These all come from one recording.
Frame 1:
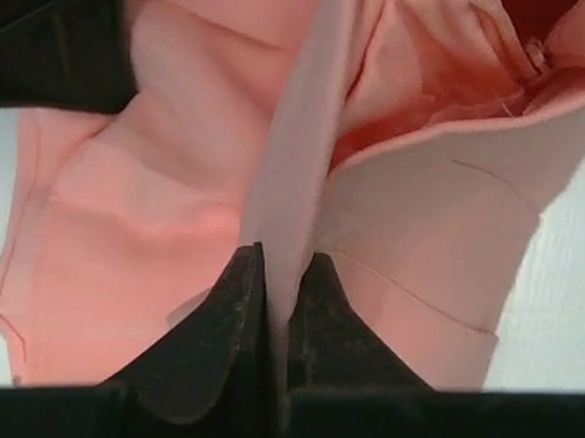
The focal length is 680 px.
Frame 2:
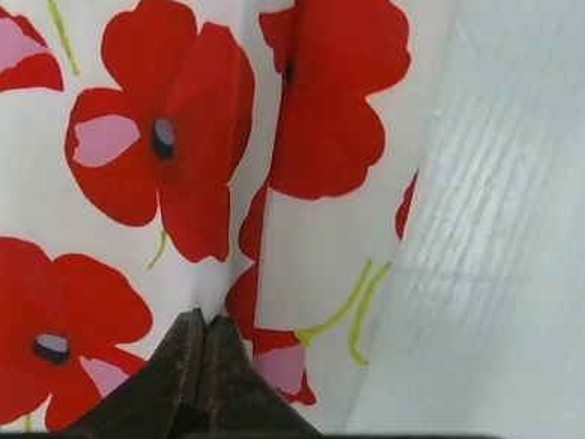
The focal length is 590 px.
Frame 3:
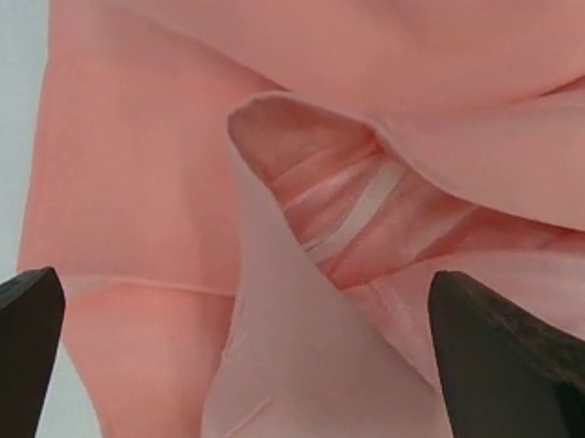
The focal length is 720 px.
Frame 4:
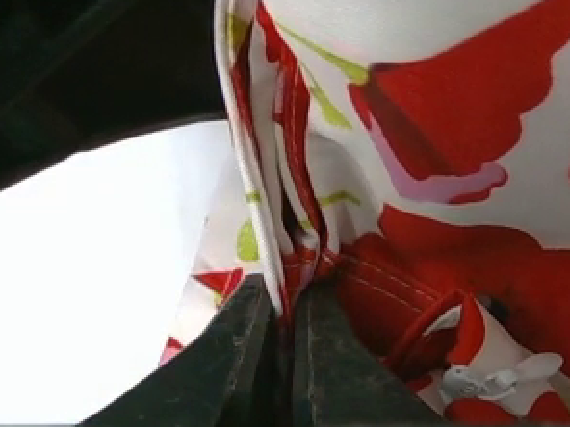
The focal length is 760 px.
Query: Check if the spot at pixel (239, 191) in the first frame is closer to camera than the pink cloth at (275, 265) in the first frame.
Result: no
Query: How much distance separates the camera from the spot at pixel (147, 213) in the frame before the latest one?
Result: ~27.4 centimetres
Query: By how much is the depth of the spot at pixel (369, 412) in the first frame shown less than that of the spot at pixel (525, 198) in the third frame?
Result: 17.0 centimetres
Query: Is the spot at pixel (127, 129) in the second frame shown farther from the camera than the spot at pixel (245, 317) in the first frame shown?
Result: yes
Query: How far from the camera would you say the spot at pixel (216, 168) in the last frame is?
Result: ~22.3 centimetres
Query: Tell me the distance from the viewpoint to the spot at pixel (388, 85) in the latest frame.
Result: ~12.2 centimetres
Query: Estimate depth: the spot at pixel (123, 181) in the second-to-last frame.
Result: ~27.2 centimetres
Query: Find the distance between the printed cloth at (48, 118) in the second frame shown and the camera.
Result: ~14.7 centimetres
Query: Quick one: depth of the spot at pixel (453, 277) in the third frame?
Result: ~13.6 centimetres
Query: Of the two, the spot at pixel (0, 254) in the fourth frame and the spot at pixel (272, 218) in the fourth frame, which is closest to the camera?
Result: the spot at pixel (272, 218) in the fourth frame
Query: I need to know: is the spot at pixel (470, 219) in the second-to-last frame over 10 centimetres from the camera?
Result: yes
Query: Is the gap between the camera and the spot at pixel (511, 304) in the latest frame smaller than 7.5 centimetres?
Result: no
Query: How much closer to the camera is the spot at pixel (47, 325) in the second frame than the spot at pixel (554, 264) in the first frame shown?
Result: 12.4 centimetres
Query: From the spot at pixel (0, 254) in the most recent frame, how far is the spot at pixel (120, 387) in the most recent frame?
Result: ~9.0 centimetres
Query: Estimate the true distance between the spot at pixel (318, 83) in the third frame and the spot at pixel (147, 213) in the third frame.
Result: ~8.1 centimetres
